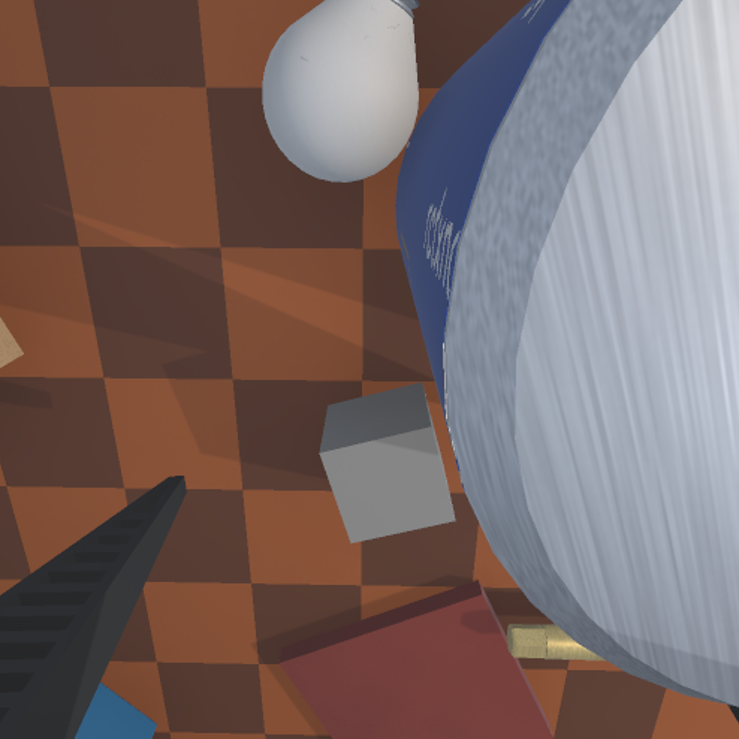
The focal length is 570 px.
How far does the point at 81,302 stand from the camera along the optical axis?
14.8 cm

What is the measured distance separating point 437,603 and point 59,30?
7.18 inches

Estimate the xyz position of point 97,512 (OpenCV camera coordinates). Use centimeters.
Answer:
(-8.4, 4.4, 17.2)

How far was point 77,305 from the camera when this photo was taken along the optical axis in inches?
5.85

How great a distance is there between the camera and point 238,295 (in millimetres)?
147

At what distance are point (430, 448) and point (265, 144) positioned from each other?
0.08 m

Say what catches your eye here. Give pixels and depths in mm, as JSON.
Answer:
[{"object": "cube", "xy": [385, 464], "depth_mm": 134}, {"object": "can", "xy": [618, 313], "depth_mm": 35}, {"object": "bulb", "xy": [347, 77], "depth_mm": 101}, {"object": "tile", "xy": [419, 687], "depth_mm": 189}]

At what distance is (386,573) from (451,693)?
51 mm

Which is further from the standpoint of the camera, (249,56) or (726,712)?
(726,712)

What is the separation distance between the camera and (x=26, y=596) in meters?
0.10

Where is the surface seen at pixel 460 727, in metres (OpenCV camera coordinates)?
(0.032, 0.126, 0.196)

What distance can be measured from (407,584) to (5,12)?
0.599ft

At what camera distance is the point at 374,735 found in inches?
7.78

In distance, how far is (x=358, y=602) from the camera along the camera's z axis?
184mm

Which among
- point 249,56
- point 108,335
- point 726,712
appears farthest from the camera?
point 726,712

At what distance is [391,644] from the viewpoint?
18.2 centimetres

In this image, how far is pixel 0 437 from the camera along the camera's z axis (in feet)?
0.53
